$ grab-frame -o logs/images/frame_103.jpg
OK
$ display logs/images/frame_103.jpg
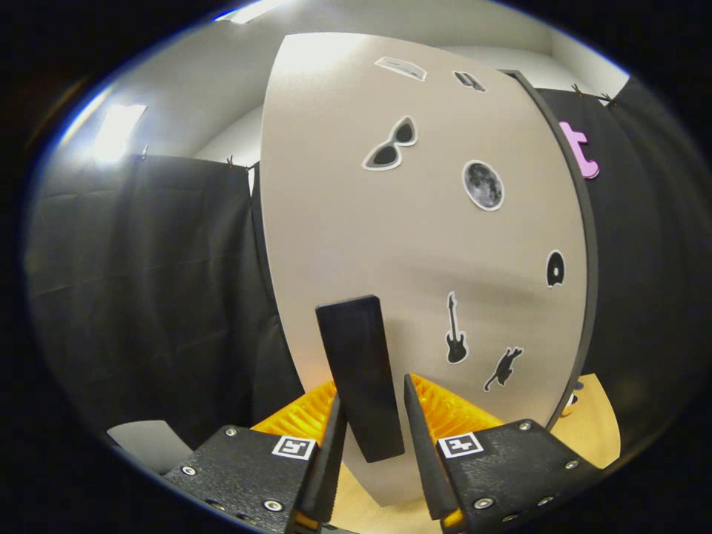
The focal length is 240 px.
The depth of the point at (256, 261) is 115 centimetres.
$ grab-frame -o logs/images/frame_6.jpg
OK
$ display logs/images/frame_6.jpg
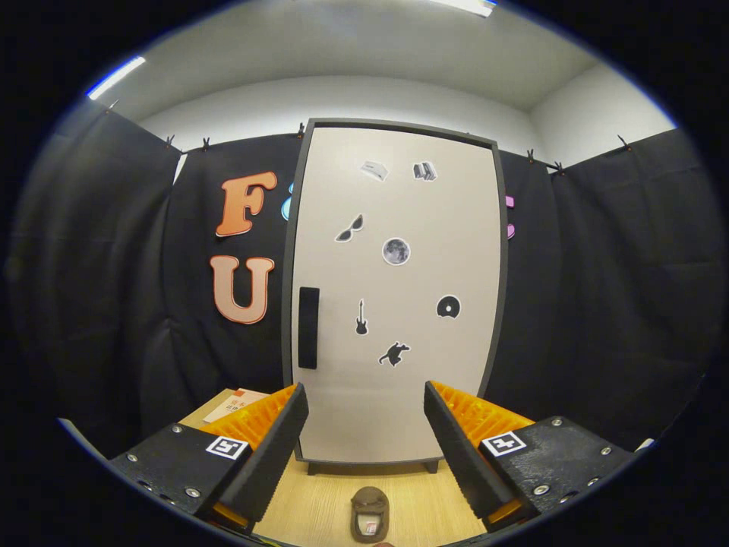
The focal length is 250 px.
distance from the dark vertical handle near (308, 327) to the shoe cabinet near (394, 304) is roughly 13 centimetres
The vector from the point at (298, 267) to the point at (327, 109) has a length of 123 centimetres.
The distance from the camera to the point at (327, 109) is 106 centimetres.
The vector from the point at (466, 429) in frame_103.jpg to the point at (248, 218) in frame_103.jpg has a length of 130 centimetres.
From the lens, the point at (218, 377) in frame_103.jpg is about 83 centimetres away.
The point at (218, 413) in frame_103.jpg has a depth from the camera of 75 centimetres.
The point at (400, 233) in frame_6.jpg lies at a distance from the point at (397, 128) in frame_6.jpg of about 22 centimetres.
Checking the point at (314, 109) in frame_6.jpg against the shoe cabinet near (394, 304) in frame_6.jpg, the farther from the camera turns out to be the point at (314, 109) in frame_6.jpg.
